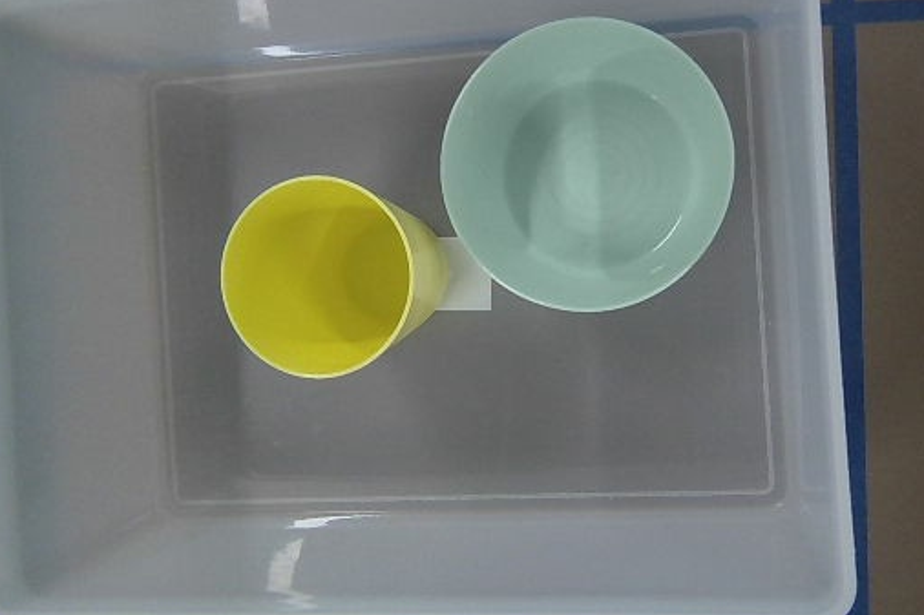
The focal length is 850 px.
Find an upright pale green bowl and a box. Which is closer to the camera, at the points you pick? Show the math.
Upright pale green bowl: pixel (588, 163), depth: about 38.5 cm
Box: pixel (815, 271), depth: about 29.5 cm
Compare the depths: 29.5 < 38.5
Closer: box
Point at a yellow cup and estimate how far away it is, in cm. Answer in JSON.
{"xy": [320, 278], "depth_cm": 38.1}
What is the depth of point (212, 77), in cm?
41.1
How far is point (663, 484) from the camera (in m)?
0.38
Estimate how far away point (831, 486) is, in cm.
28.9
